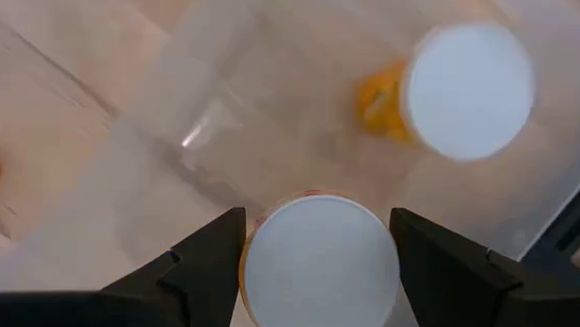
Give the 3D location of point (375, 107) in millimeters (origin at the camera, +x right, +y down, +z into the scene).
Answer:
(39, -26, 154)

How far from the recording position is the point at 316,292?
95 mm

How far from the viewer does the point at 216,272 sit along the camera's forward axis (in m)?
0.075

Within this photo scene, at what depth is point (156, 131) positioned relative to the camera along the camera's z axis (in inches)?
6.97

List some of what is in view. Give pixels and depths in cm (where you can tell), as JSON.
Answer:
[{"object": "clear bin", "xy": [542, 182]}, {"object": "medicine bottle", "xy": [318, 270], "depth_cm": 9.4}]

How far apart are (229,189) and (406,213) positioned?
0.349ft

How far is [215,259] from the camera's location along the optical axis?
7.4 centimetres

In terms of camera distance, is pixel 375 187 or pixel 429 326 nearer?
pixel 429 326

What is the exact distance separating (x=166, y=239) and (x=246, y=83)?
0.096 meters

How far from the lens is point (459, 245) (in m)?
0.078

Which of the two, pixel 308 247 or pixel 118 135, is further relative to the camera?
pixel 118 135

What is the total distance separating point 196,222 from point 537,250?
0.198 metres

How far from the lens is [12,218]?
0.181m

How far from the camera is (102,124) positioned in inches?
6.91

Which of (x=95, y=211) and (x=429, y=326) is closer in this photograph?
(x=429, y=326)

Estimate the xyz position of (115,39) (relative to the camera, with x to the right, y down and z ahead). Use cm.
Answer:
(-8.9, -6.3, 17.0)

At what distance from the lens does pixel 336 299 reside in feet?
0.313

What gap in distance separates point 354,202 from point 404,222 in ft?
0.050
